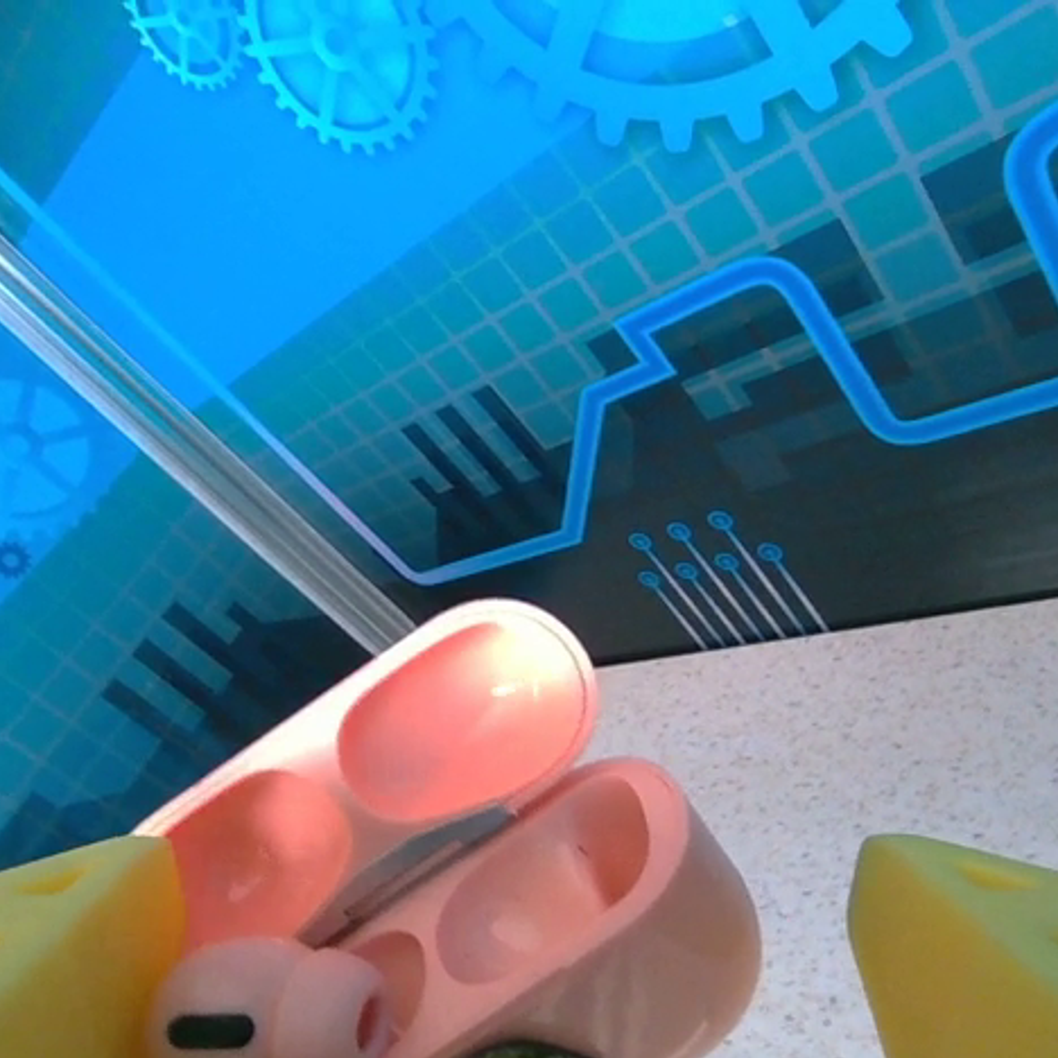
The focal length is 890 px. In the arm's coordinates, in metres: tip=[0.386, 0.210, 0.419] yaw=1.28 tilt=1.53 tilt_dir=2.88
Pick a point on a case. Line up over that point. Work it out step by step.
Case: at (677, 925)
Going straight down, the gripper lands at: (513, 880)
Error right in the image ~ 0.016 m
Error up in the image ~ -0.010 m
Image right, in the arm's axes = (cos(yaw), sin(yaw)) = (cos(1.28), sin(1.28)) = (0.287, 0.958)
Image up, in the arm's axes = (-sin(yaw), cos(yaw)) = (-0.958, 0.287)
Move = error right * image right + error up * image up = 0.016 * (0.287, 0.958) + (-0.010) * (-0.958, 0.287) = (0.014, 0.012) m
Goal = tip + move = (0.386, 0.210) + (0.014, 0.012) = (0.400, 0.222) m
Distance to move = sqrt(0.014**2 + 0.012**2) = 0.018 m
Already lined up (within 0.02 m)? 0.018 < 0.02, so yes
